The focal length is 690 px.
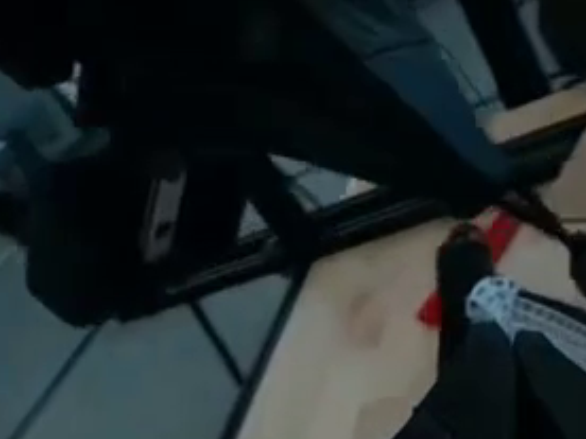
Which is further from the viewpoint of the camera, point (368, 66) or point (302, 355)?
point (302, 355)

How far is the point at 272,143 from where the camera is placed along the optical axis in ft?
0.52

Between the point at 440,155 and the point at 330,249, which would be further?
the point at 330,249

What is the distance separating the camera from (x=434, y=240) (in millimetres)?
614

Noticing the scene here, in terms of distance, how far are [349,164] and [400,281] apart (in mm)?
452

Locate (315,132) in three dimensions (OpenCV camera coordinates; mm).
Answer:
(5, -19, 152)

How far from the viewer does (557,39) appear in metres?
0.53

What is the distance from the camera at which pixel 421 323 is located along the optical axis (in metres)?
0.53

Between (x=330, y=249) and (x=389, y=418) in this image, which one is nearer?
(x=389, y=418)

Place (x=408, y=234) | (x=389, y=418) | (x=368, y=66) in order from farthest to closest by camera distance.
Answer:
(x=408, y=234)
(x=389, y=418)
(x=368, y=66)

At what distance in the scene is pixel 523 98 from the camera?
2.453 feet

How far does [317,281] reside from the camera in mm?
671

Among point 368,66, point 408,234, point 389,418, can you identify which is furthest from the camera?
point 408,234

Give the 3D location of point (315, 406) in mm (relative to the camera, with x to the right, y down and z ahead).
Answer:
(18, 141, 523)

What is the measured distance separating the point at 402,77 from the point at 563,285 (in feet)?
1.24

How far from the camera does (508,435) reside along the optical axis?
6.7 centimetres

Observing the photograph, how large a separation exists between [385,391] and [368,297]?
121 millimetres

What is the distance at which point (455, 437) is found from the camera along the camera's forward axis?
67 millimetres

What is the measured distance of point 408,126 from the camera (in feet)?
0.46

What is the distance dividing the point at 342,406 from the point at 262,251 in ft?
0.91

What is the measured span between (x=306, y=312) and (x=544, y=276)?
0.23m

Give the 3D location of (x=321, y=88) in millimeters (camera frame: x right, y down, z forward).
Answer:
(6, -27, 146)
